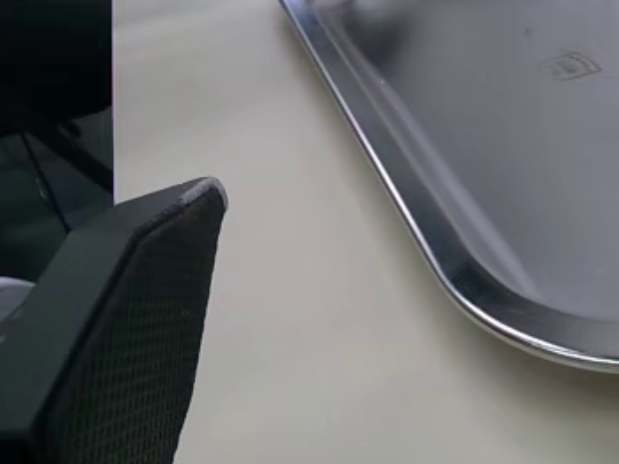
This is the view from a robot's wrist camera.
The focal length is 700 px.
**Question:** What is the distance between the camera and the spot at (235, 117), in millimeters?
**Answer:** Estimated at 290 mm.

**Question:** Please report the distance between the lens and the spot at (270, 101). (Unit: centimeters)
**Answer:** 29.6 cm or so.

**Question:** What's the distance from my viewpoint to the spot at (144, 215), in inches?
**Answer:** 3.3 in, roughly.

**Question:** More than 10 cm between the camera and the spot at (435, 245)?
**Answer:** yes

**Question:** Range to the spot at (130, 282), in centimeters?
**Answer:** I'd estimate 7.3 cm.

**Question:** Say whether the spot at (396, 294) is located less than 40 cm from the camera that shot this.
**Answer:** yes

